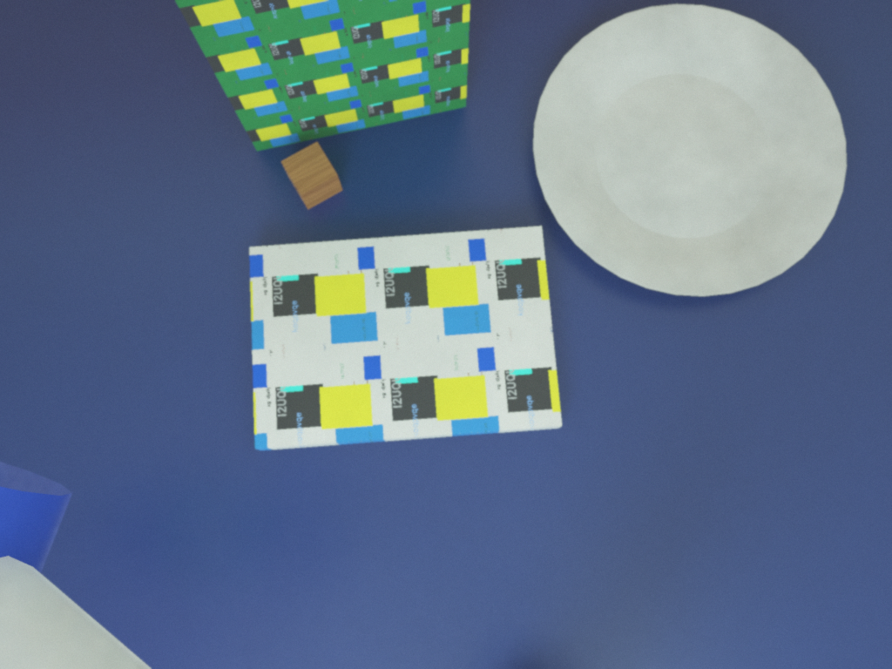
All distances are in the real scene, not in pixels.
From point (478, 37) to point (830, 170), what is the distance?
32.8 centimetres

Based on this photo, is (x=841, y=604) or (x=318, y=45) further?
(x=841, y=604)

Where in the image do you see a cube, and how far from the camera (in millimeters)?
(312,175), 696 millimeters

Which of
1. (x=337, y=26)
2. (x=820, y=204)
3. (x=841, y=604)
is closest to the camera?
(x=337, y=26)

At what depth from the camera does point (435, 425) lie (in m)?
0.67

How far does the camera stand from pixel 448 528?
0.67m

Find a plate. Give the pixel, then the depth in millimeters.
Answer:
(690, 150), 732 millimeters

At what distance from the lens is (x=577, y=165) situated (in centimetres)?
72.3

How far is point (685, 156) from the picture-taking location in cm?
73.1

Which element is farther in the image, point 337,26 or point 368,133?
point 368,133

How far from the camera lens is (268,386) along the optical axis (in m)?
0.68

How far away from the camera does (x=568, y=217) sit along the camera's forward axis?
70.2 centimetres

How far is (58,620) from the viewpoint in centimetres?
26.3

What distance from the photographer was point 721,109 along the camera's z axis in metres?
0.74

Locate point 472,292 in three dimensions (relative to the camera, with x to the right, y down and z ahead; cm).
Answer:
(2.2, -3.5, 69.0)

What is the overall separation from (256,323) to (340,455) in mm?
128

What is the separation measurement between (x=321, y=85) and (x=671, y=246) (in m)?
0.32

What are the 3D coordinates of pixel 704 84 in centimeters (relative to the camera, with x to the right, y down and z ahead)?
(23.0, -22.2, 74.4)

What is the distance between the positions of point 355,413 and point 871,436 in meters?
0.42
